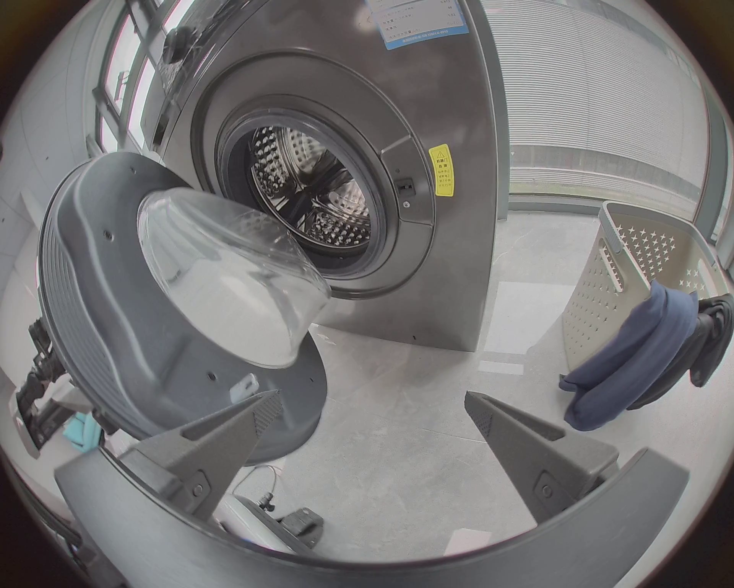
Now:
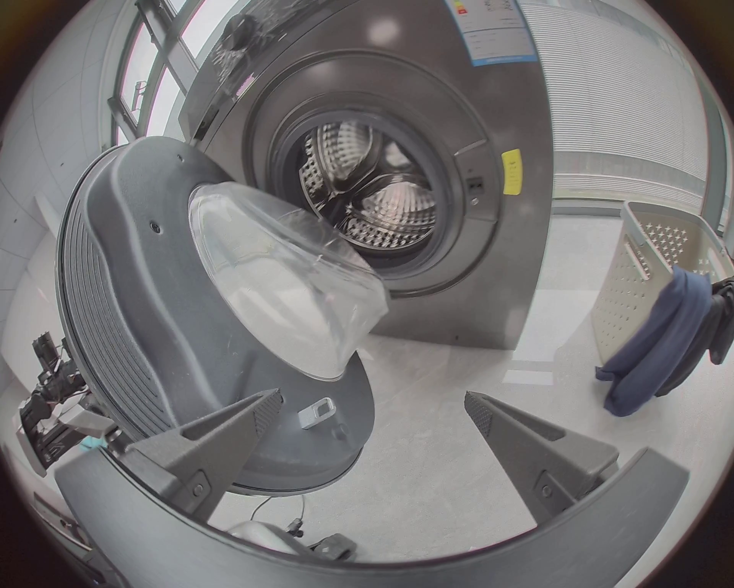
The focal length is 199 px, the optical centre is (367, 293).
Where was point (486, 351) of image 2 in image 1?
[446, 351]
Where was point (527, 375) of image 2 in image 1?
[487, 378]
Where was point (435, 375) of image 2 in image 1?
[394, 373]
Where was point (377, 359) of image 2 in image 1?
[339, 354]
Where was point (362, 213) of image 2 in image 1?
[329, 206]
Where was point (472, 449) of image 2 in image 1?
[425, 449]
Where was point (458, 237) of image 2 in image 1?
[396, 241]
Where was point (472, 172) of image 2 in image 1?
[400, 172]
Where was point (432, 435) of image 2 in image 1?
[387, 432]
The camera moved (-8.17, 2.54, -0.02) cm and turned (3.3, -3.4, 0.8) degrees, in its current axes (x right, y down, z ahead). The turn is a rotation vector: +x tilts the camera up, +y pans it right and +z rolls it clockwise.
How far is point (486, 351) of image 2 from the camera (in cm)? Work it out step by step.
Same point in image 1: (446, 351)
Lens distortion: too large to triangulate
Estimated depth ~ 50.8 cm
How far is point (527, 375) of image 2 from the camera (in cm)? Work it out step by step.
Same point in image 1: (487, 378)
Lens distortion: too large to triangulate
Estimated depth ~ 41.4 cm
